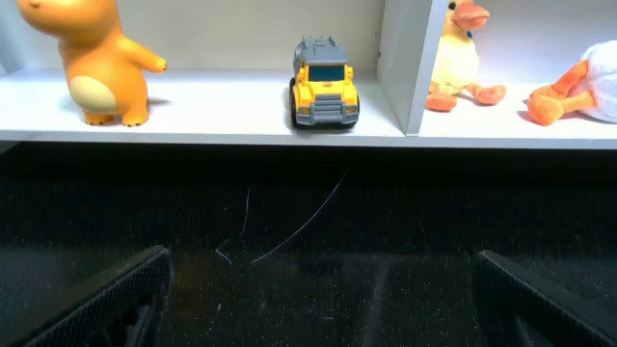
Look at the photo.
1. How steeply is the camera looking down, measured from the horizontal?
36°.
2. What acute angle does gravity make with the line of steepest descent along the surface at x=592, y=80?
7°.
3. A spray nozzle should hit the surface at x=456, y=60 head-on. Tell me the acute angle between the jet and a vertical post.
69°.
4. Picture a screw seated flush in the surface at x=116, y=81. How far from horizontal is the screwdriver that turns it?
13°.
